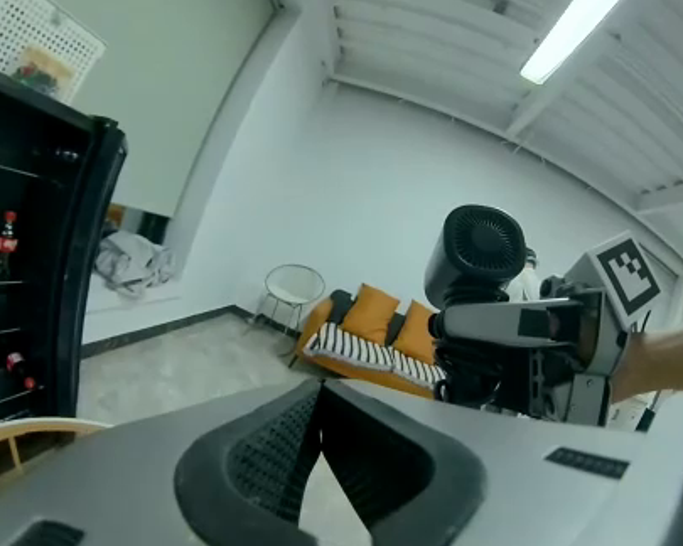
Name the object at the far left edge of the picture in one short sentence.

It is a black open cabinet or fridge with shelves holding a few bottles.

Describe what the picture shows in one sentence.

A tilted wide-angle view from a gripper with dark fingers shows a white-walled room with a sofa with orange cushions, a wire-frame chair, a black shelved unit holding bottles, and another gripper-like device with a black-and-white marker on the right.

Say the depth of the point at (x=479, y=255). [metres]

approximately 0.19 m

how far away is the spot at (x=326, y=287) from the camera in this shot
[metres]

approximately 2.49 m

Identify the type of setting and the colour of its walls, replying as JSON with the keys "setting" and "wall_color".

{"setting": "indoor room", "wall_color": "white"}

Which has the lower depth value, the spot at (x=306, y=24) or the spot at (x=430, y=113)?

the spot at (x=306, y=24)

